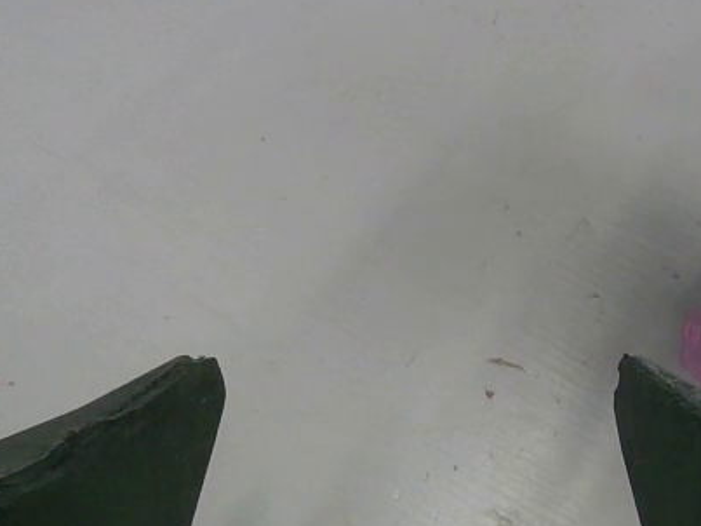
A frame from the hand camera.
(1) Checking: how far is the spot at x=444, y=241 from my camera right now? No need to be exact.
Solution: The camera is 33 cm from the spot at x=444, y=241.
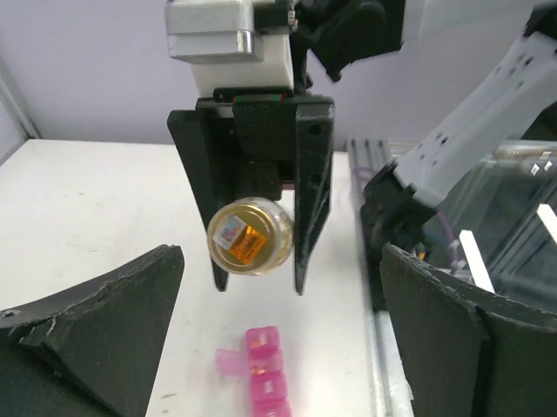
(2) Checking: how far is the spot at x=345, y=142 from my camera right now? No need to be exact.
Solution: The camera is 74 cm from the spot at x=345, y=142.
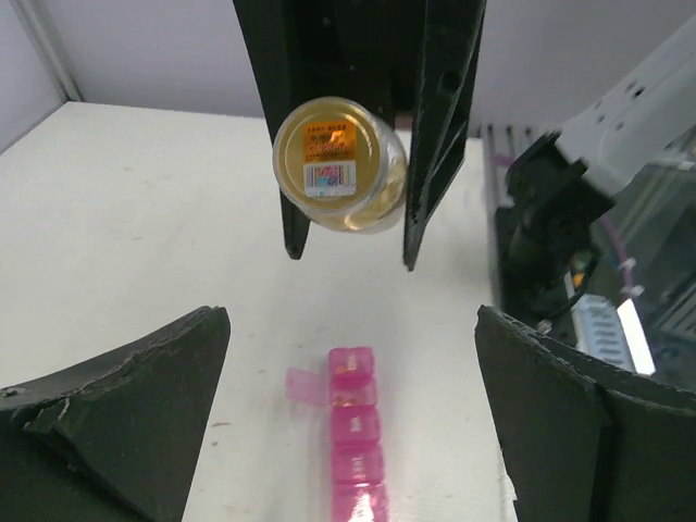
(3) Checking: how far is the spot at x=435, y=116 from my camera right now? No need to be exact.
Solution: The camera is 17 cm from the spot at x=435, y=116.
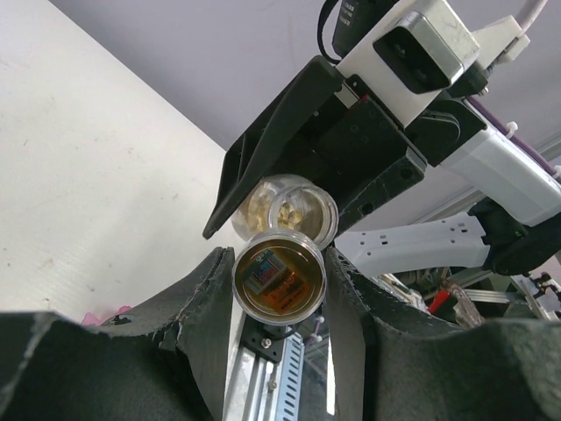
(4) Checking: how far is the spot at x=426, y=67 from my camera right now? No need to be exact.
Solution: The camera is 17 cm from the spot at x=426, y=67.
